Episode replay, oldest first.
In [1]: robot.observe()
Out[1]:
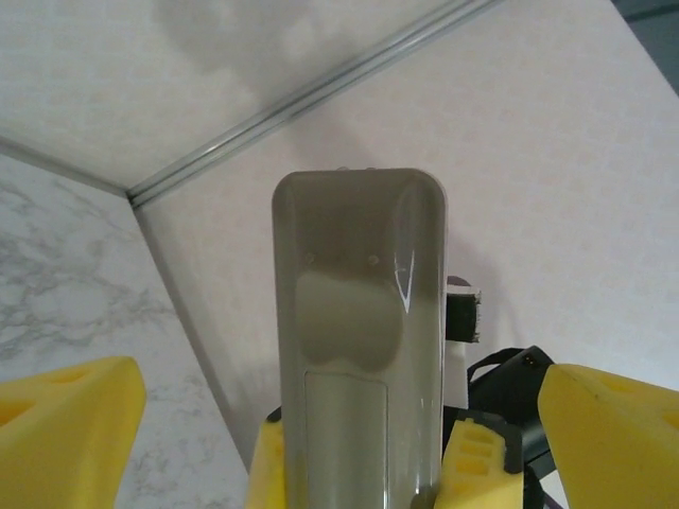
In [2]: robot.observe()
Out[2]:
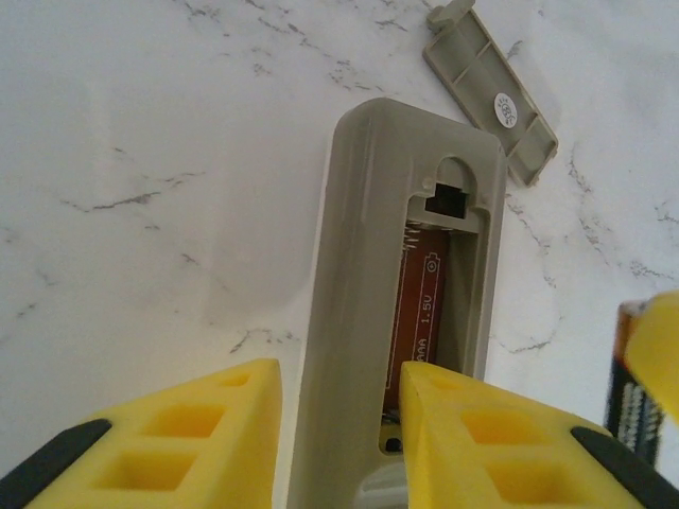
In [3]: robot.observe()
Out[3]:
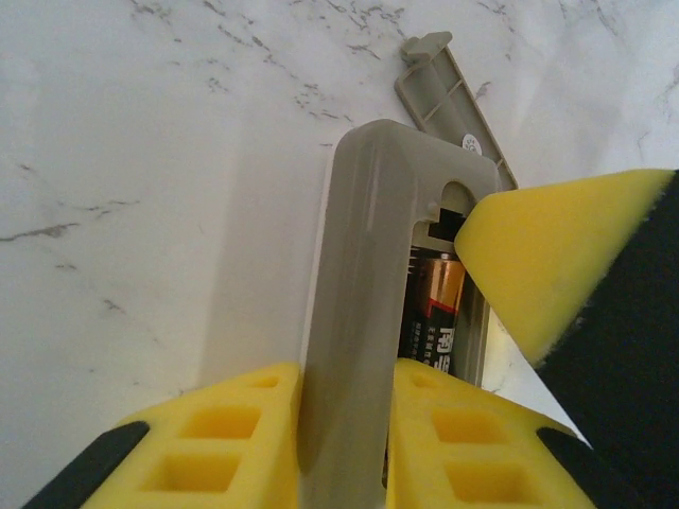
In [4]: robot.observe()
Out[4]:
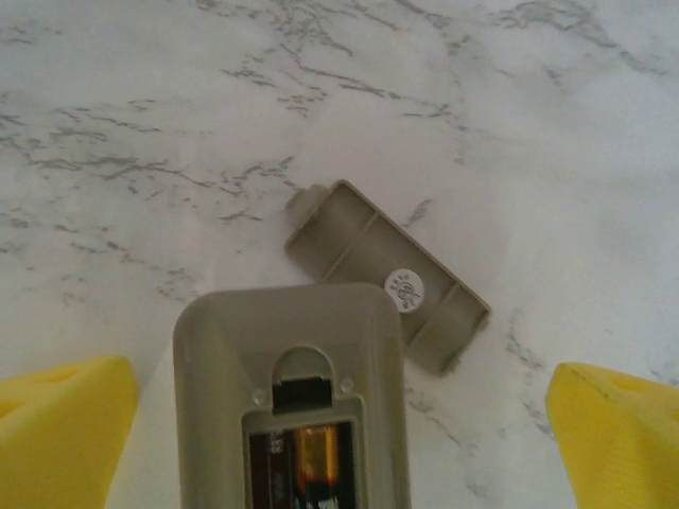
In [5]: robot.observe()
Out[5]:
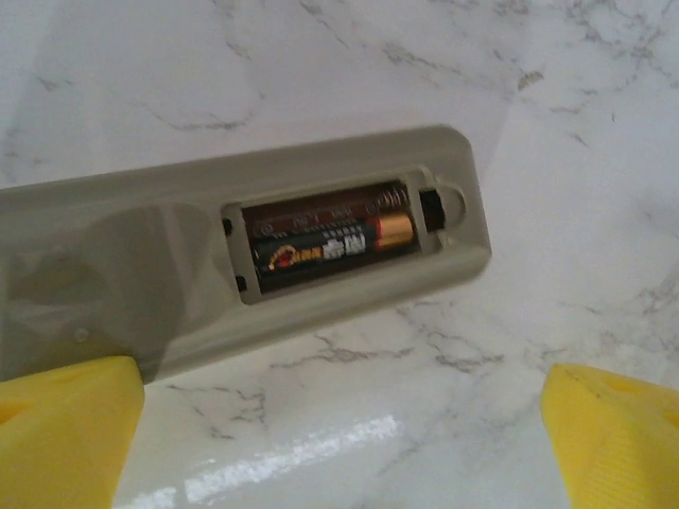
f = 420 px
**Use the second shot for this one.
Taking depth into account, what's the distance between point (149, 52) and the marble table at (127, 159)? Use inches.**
roughly 0.9in

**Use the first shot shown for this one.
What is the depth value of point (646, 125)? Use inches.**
roughly 27.4in

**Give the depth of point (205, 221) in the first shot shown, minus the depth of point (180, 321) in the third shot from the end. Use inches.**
28.3in

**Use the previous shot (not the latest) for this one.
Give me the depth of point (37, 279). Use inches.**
roughly 3.6in

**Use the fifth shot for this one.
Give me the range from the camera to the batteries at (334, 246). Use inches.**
roughly 4.1in

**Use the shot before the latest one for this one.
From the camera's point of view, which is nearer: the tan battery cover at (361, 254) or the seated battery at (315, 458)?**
the seated battery

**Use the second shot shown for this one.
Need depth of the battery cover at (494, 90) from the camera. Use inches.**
roughly 5.1in

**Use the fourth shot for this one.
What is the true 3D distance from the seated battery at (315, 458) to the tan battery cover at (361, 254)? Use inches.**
roughly 1.9in

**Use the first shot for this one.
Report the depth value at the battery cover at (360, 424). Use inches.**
roughly 4.4in

